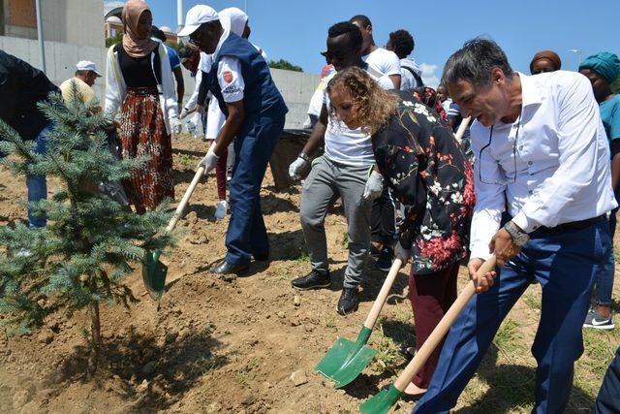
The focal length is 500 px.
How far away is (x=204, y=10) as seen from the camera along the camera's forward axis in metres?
3.42

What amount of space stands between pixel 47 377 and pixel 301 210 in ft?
5.80

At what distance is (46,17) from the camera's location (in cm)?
1731

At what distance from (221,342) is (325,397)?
806 millimetres

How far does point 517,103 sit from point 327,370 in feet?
5.24

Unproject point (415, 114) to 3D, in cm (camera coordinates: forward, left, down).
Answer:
(233, -49, -43)

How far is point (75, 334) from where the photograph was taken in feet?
10.3

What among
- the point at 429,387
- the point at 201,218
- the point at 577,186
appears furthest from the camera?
the point at 201,218

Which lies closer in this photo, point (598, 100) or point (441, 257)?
point (441, 257)

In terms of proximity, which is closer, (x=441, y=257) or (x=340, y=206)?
(x=441, y=257)

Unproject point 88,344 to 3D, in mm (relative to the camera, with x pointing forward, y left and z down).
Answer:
(2924, 1287, 800)

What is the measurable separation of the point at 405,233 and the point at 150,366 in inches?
64.6

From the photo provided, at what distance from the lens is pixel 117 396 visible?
8.64ft

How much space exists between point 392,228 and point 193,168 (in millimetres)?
3677

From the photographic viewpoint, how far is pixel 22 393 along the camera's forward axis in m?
2.58

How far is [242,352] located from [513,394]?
59.2 inches

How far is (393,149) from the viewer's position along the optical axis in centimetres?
225

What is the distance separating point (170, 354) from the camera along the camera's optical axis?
9.78ft

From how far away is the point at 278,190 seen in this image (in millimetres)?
6270

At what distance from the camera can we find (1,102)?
142 inches

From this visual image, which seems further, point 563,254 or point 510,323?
point 510,323

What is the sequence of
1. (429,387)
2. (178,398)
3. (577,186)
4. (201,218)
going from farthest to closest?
1. (201,218)
2. (178,398)
3. (429,387)
4. (577,186)

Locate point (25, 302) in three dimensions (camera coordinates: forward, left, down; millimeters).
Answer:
(2412, 1364, 460)
